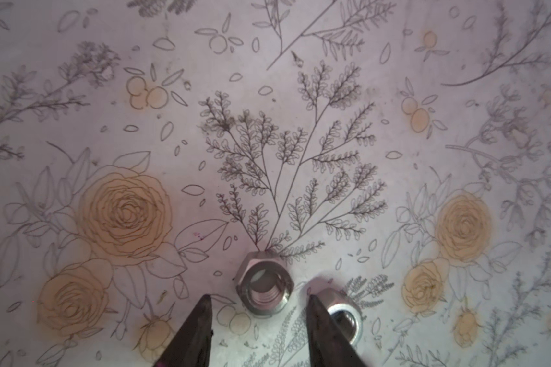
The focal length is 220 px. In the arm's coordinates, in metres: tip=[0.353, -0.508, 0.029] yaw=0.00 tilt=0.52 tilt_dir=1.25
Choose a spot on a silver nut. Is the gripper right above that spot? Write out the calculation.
Silver nut: at (264, 290)
Where the gripper would land: (260, 294)
Error right in the picture ~ 0.002 m
Error up in the picture ~ 0.002 m
Picture right, in the arm's axes = (cos(yaw), sin(yaw)) = (cos(0.00), sin(0.00)) = (1.000, 0.000)
Picture up, in the arm's axes = (-sin(yaw), cos(yaw)) = (0.000, 1.000)
Move = error right * picture right + error up * picture up = 0.002 * (1.000, 0.000) + 0.002 * (0.000, 1.000) = (0.002, 0.002) m
Target = tip + move = (0.353, -0.508) + (0.002, 0.002) = (0.355, -0.506) m
Length of the move = sqrt(0.002**2 + 0.002**2) = 0.003 m
Lined up (within 0.02 m)? 0.003 < 0.02, so yes
